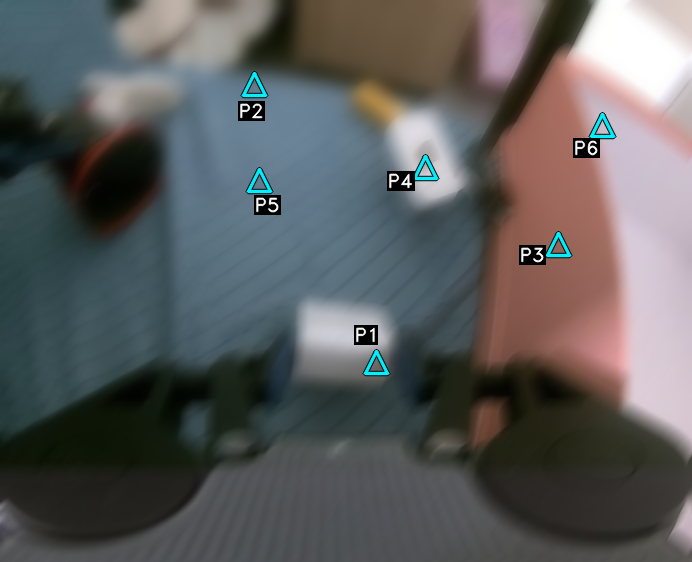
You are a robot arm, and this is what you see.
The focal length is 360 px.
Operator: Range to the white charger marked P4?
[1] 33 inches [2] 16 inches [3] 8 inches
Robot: 3
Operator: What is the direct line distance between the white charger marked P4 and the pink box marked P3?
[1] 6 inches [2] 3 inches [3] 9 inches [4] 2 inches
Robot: 2
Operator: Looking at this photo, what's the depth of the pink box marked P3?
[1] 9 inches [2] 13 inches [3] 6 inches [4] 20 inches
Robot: 3
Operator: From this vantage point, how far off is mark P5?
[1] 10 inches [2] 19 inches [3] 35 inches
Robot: 1
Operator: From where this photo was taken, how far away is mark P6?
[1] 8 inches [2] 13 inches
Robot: 1
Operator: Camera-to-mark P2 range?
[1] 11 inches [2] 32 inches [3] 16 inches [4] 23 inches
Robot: 1
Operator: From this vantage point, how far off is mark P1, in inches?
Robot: 5 inches
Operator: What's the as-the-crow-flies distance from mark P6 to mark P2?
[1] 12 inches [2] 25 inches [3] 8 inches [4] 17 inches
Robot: 1
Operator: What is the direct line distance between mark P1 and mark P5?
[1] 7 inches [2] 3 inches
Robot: 1
